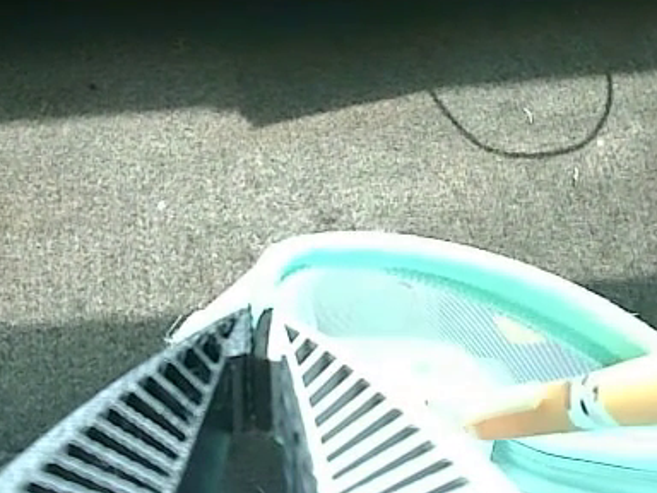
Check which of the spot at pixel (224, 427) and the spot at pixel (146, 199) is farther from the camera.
The spot at pixel (146, 199) is further away.
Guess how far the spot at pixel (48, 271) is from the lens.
11.2 inches or so.
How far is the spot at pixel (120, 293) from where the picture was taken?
Around 11.3 inches.
